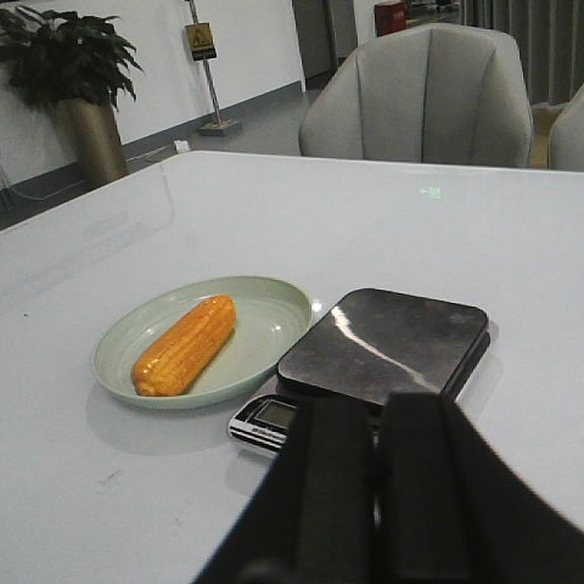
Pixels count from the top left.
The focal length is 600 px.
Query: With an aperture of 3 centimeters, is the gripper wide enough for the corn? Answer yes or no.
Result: no
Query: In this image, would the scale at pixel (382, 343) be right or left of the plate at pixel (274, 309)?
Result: right
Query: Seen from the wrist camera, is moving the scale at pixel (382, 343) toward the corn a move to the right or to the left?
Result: left
